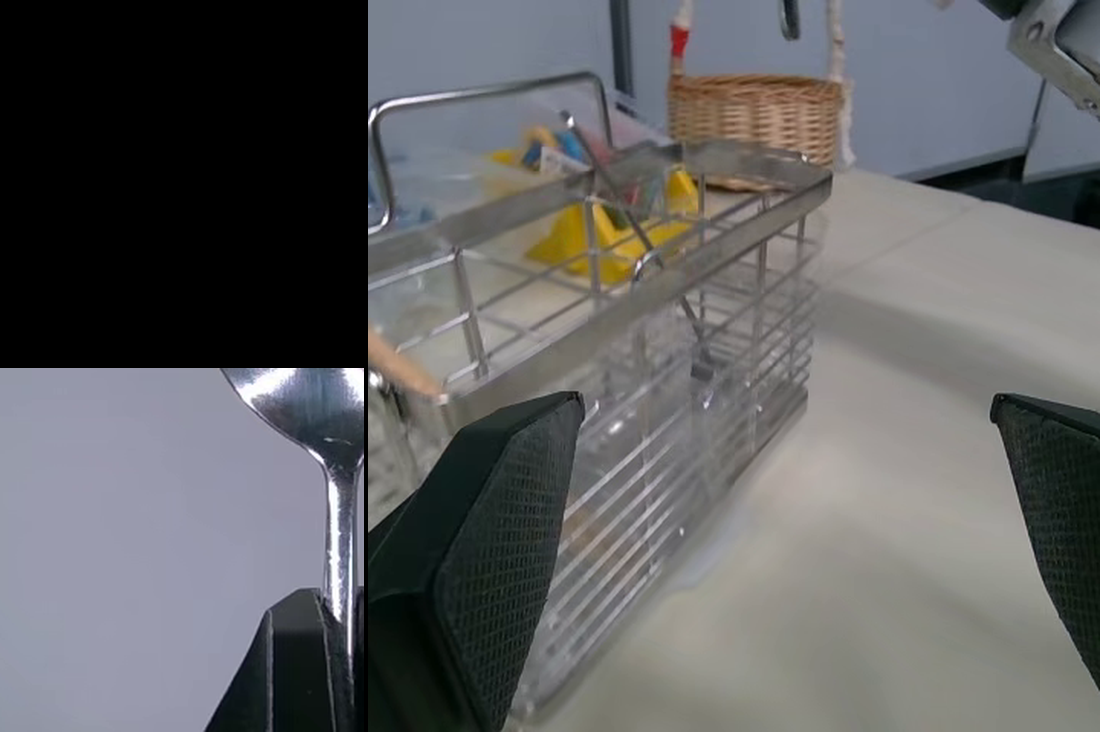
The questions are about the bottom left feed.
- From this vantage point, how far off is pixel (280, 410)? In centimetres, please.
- about 11.4cm
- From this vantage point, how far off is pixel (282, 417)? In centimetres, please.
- about 11.4cm
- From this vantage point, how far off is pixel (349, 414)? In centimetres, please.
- about 10.9cm
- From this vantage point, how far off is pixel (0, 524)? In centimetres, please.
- about 87.5cm
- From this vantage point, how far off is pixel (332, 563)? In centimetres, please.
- about 10.3cm
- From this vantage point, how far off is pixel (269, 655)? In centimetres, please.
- about 7.4cm
